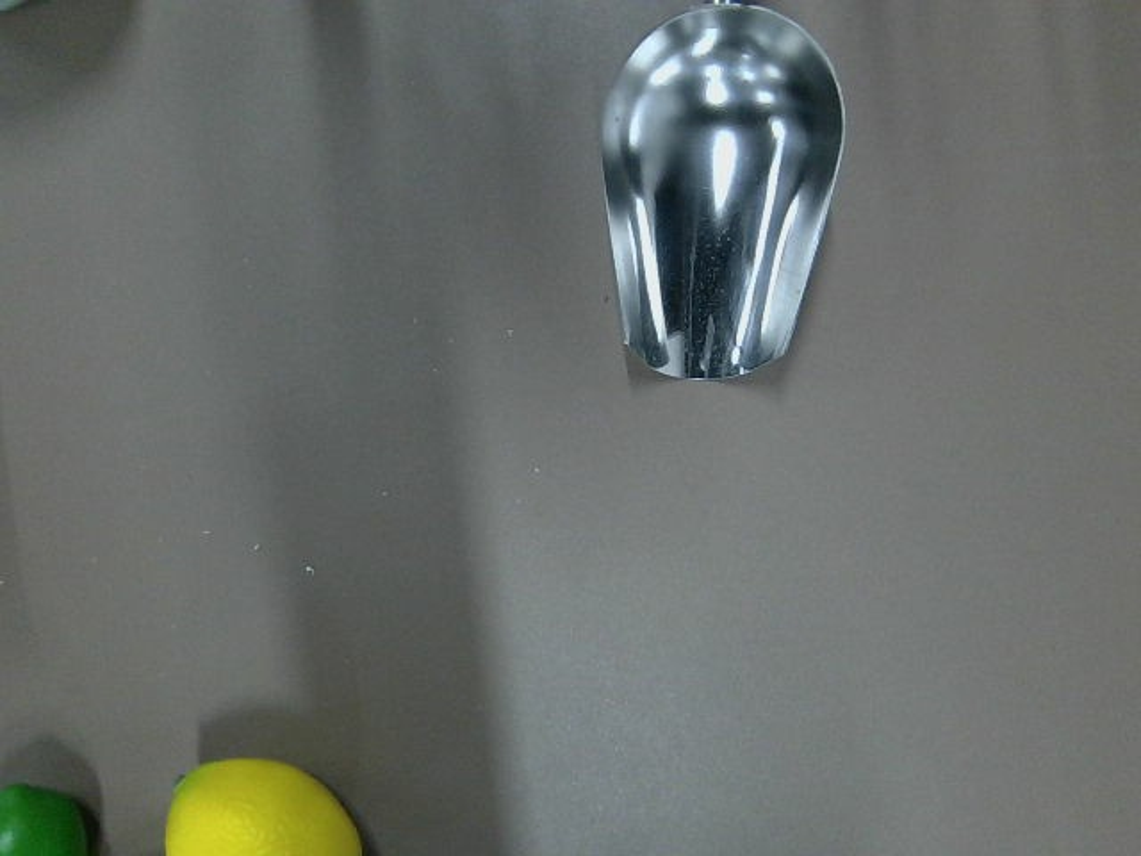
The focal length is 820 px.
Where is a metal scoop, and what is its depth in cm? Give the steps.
Pixel: (722, 116)
Opposite edges: (607, 190), (831, 190)
Size in pixels = 831 − 607 = 224 px
Physical size ≈ 9.3 cm
Distance = focal length × physical size / size in pixels = 820 × 9.3 / 224 = 34.0 cm
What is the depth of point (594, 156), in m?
0.367
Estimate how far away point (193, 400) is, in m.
0.379
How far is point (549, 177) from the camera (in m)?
0.368
